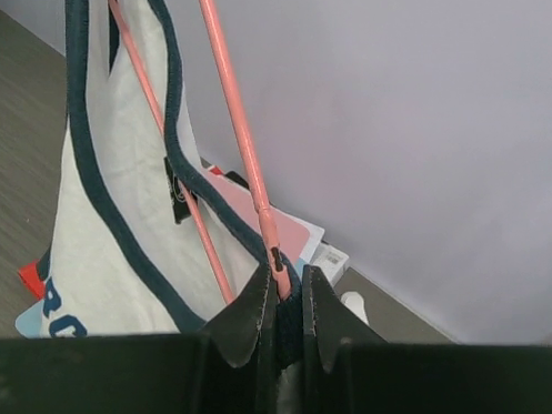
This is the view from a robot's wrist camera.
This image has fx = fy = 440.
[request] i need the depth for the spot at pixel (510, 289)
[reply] About 56.2 cm
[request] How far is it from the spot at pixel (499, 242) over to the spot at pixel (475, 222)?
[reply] About 3.9 cm
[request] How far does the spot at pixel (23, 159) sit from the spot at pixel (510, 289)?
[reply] About 69.6 cm
